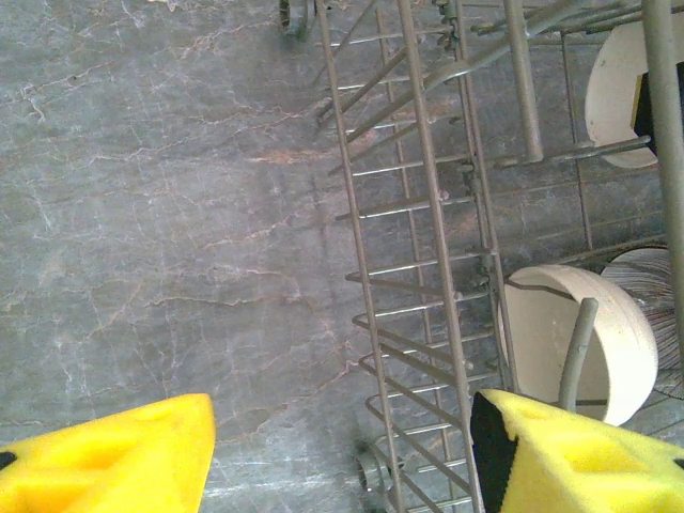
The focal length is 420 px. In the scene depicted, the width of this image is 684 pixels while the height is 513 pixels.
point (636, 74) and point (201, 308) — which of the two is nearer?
point (201, 308)

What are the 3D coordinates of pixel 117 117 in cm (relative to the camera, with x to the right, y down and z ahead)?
(-14.3, -9.1, 27.1)

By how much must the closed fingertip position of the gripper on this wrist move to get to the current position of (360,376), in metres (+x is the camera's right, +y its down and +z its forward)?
(0.017, 0.057, 0.230)

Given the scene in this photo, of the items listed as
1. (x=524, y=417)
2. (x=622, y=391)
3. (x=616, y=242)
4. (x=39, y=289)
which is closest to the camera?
(x=524, y=417)

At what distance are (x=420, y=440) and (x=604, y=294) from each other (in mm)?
181

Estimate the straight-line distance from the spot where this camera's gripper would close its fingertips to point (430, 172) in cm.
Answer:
10.0

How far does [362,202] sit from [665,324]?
263mm

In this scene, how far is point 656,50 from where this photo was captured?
0.287ft

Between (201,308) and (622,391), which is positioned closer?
(622,391)

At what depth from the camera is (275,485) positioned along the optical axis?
30.1 cm

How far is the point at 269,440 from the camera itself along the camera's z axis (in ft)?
0.99

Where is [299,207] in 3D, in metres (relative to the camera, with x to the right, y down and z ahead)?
(-0.027, -0.036, 0.310)

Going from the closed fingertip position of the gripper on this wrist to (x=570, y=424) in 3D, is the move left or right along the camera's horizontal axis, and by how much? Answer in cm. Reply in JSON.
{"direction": "right", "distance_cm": 3.9}

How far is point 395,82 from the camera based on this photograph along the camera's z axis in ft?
1.10

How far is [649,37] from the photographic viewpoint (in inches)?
3.49

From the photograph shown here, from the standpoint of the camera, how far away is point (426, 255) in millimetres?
343

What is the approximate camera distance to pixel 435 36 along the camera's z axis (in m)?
0.35

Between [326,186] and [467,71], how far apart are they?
0.18 m

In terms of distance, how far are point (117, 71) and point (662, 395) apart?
57.1 centimetres

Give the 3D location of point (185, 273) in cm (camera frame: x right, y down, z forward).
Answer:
(-10.2, 1.1, 28.3)

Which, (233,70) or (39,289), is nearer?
(39,289)

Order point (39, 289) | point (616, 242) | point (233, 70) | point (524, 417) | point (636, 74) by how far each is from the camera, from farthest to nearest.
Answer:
point (616, 242), point (636, 74), point (233, 70), point (39, 289), point (524, 417)

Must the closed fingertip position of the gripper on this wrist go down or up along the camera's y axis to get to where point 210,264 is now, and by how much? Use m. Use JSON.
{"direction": "up", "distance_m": 0.030}

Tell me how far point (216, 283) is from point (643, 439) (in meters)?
0.26

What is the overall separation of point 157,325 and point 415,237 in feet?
0.66

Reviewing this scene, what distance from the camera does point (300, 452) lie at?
0.31m

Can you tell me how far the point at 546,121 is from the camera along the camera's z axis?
0.39 m
